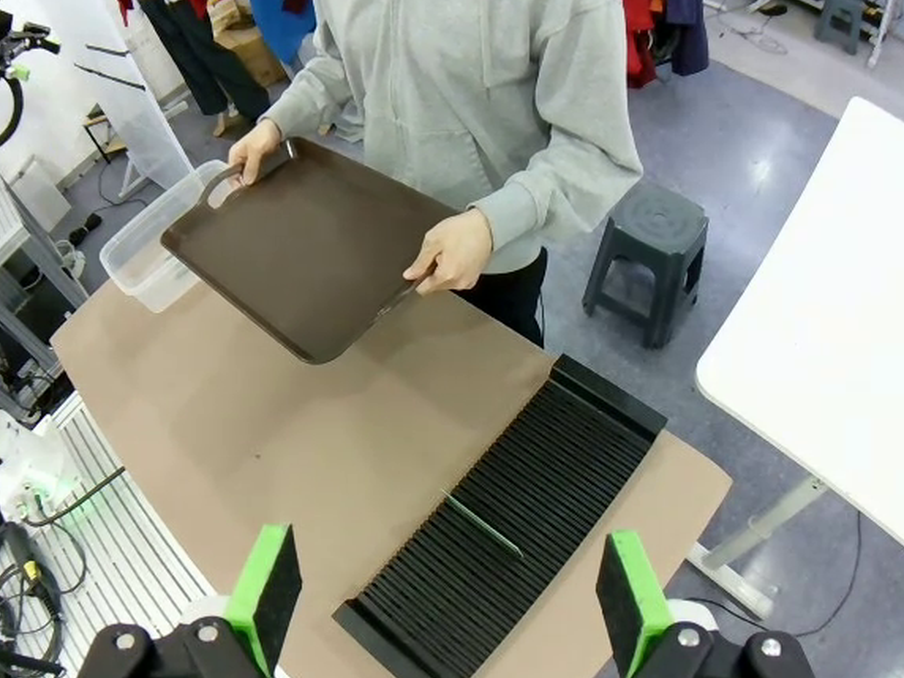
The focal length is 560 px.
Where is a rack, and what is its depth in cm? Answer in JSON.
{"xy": [552, 465], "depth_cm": 73.9}
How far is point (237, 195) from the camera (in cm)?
85.0
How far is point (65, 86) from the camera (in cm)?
245.6
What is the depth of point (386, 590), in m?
0.688
